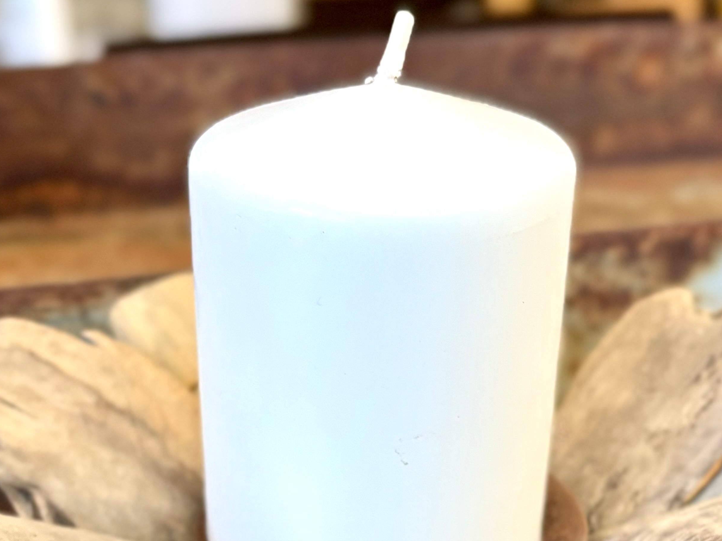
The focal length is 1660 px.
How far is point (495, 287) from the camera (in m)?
0.294
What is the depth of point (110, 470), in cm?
34.6
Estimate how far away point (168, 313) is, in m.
0.384
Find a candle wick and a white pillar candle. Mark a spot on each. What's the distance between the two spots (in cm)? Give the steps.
Candle wick: pixel (395, 50), depth ≈ 30.5 cm
White pillar candle: pixel (377, 346), depth ≈ 29.3 cm
Difference across the image ≈ 5.5 cm
Depth difference = 30.5 - 29.3 = 1.2 cm
Distance = sqrt(difference across the image^2 + depth difference^2) = sqrt(5.5^2 + 1.2^2) = 5.6 cm
